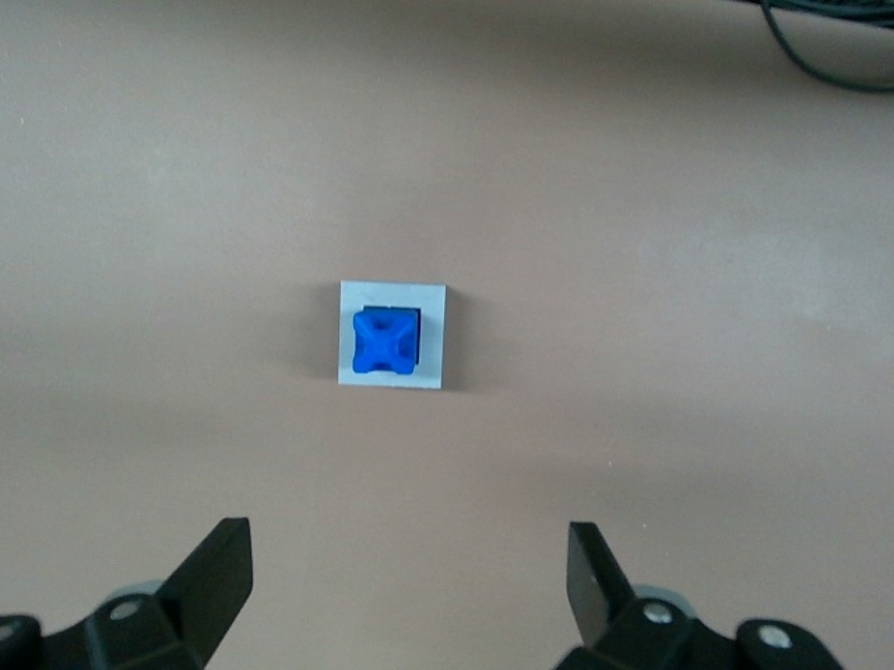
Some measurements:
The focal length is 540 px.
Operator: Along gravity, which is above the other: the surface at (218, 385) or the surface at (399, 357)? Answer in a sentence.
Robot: The surface at (399, 357) is higher.
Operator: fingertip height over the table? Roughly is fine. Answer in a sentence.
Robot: The drop is 397 mm.
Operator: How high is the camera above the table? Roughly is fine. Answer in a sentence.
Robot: The camera is at 545 mm.
